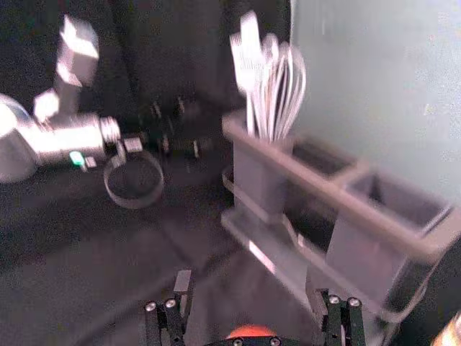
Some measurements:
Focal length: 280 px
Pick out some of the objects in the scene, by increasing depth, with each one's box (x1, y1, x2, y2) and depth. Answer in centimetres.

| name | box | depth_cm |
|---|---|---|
| gray utensil holder | [326, 172, 449, 308] | 21.5 |
| gray utensil holder | [223, 110, 461, 266] | 23.7 |
| gray utensil holder | [233, 142, 292, 224] | 32.4 |

